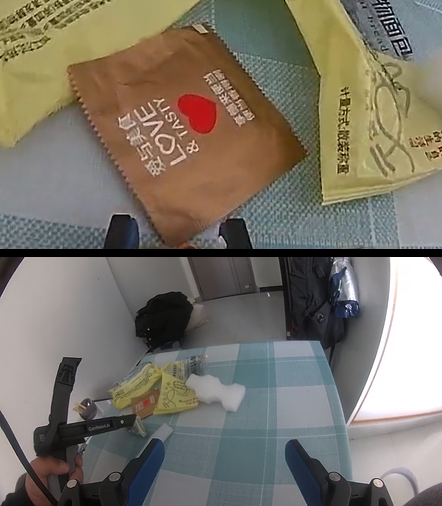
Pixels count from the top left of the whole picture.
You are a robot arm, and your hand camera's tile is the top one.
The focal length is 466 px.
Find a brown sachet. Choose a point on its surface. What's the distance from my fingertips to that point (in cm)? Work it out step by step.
Where the fingertips would meet: pixel (172, 239), depth ≈ 13.1 cm
Brown sachet: pixel (187, 137), depth ≈ 14.4 cm
Forward = object depth - fingertip depth = 14.4 - 13.1 = 1.3 cm
Right of the fingertips ≈ 0.5 cm
Down from the fingertips ≈ -2.9 cm
Straight-line distance = sqrt(forward^2 + right^2 + down^2) = sqrt(1.3^2 + 0.5^2 + (-2.9)^2) = 3.2 cm
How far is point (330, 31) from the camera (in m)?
0.154
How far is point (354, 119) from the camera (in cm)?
14.4
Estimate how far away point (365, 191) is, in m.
0.145
